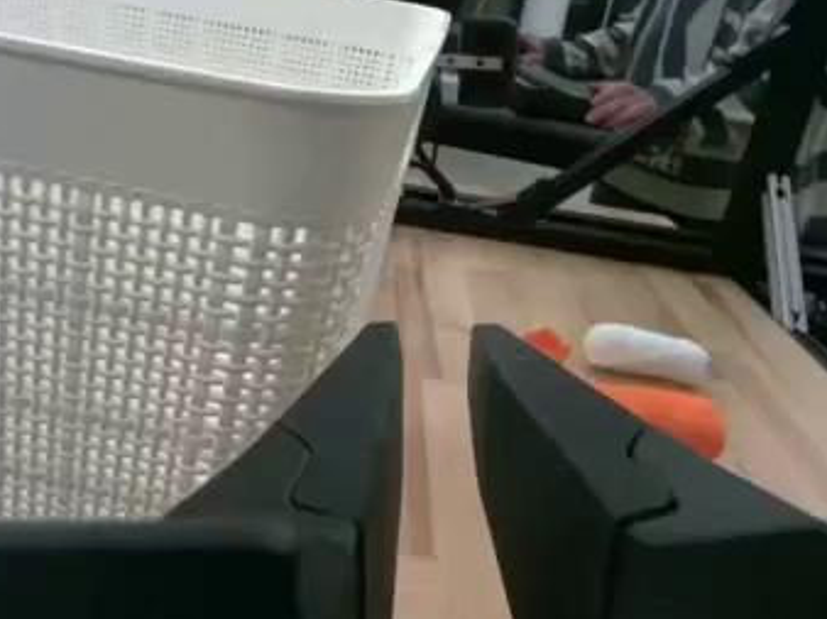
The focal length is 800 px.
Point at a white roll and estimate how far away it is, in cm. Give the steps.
Pixel: (622, 348)
Endpoints: (586, 342), (711, 365)
Apparent span = sqrt((711 - 586)**2 + (365 - 342)**2) = 127 px
Physical span ~ 10.2 cm
Distance = focal length * physical span / apparent span = 800 * 10.2 / 127 = 64.3 cm
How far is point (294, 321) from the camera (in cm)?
15.9
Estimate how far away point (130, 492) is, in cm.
18.0
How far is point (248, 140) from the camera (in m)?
0.14
